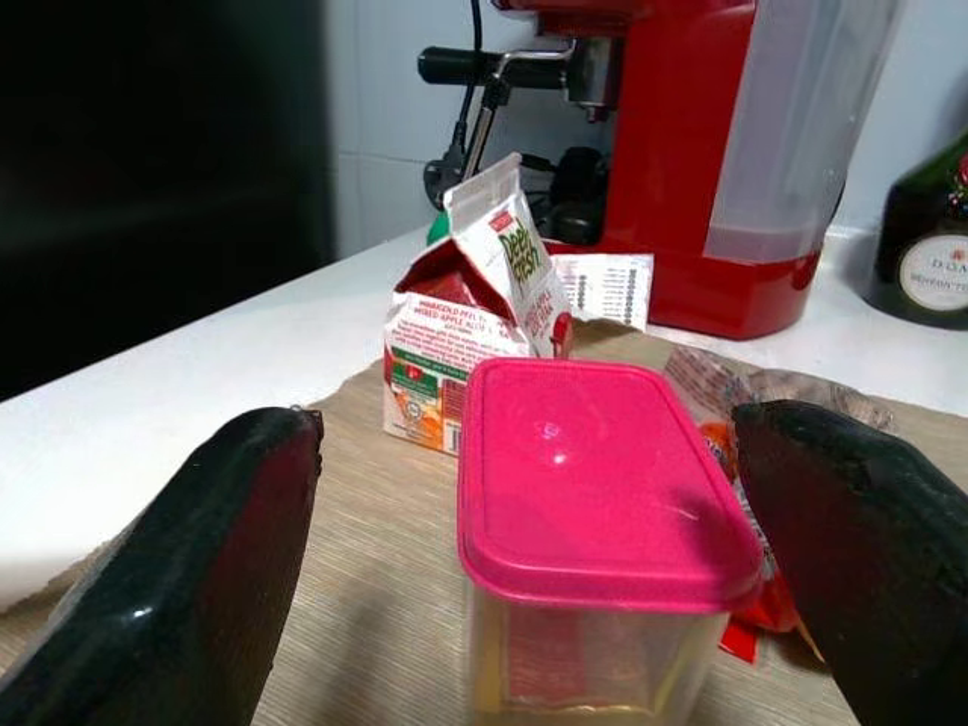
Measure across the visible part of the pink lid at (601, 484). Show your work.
True size ≈ 6.2 cm
Edge pixels: (460, 477), (732, 492)
Size in the image = sqrt((732 - 460)^2 + (492 - 477)^2) = 272 px
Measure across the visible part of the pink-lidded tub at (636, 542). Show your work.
True size ≈ 6.1 cm
Edge pixels: (459, 542), (757, 542)
Size in the image = 757 - 459 = 298 px
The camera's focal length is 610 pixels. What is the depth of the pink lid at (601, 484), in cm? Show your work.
Depth = focal length * true size / size in the image = 610 * 6.2 / 272 = 13.9 cm
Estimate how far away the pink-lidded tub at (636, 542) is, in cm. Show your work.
Depth = focal length * true size / size in the image = 610 * 6.1 / 298 = 12.5 cm
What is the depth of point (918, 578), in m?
0.06
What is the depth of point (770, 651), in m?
0.18
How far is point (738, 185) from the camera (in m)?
0.36
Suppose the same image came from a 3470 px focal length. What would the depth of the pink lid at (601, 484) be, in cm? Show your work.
Depth = focal length * true size / size in the image = 3470 * 6.2 / 272 = 79.1 cm
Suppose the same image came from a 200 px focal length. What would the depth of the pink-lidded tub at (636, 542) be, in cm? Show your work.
Depth = focal length * true size / size in the image = 200 * 6.1 / 298 = 4.1 cm
